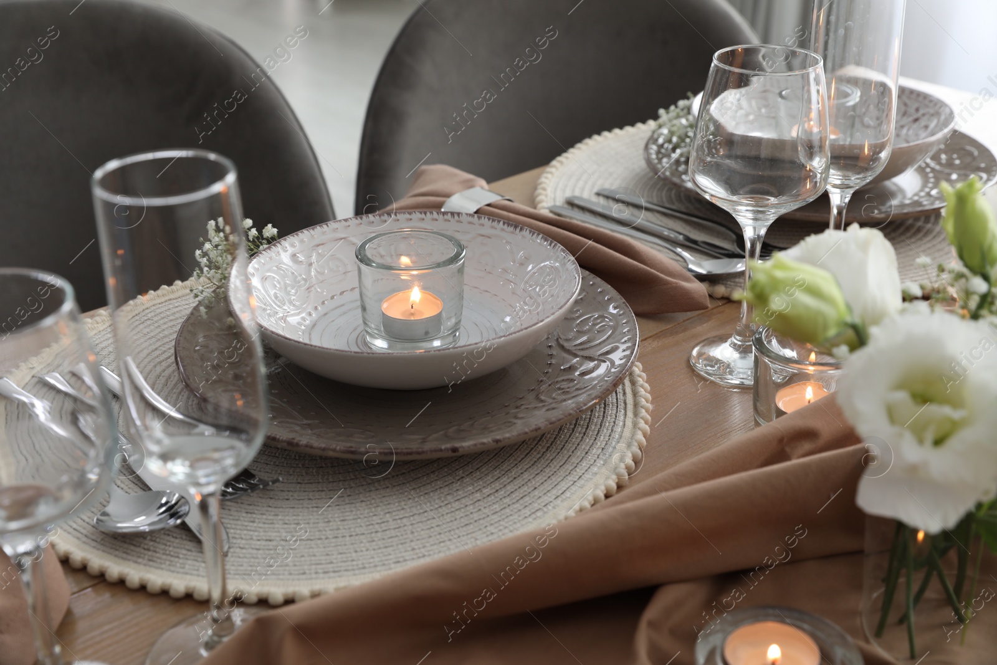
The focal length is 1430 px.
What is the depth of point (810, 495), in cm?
73.7
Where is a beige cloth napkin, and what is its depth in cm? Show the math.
Pixel: (579, 239)
Edge pixels: (415, 176), (705, 302)
Apparent span = √((705 − 415)² + (302 − 176)²) = 316 px
Physical span ≈ 22.1 cm
Depth = focal length × physical span ÷ apparent span = 1430 × 22.1 ÷ 316 = 100.0 cm
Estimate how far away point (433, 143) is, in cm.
141.1
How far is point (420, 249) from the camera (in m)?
0.912
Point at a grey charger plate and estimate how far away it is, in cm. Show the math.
Pixel: (451, 407)
Edge pixels: (187, 387), (630, 367)
Apparent span = √((630 − 187)² + (387 − 367)²) = 443 px
Physical span ≈ 26.0 cm
Depth = focal length × physical span ÷ apparent span = 1430 × 26.0 ÷ 443 = 83.9 cm
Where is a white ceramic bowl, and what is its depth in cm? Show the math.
Pixel: (491, 298)
Edge pixels: (258, 307), (576, 292)
Apparent span = √((576 − 258)² + (307 − 292)²) = 318 px
Physical span ≈ 20.6 cm
Depth = focal length × physical span ÷ apparent span = 1430 × 20.6 ÷ 318 = 92.6 cm
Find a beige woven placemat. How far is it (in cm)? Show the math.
Pixel: (359, 500)
Edge pixels: (60, 530), (628, 475)
Apparent span = √((628 − 60)² + (530 − 475)²) = 571 px
Physical span ≈ 30.9 cm
Depth = focal length × physical span ÷ apparent span = 1430 × 30.9 ÷ 571 = 77.4 cm
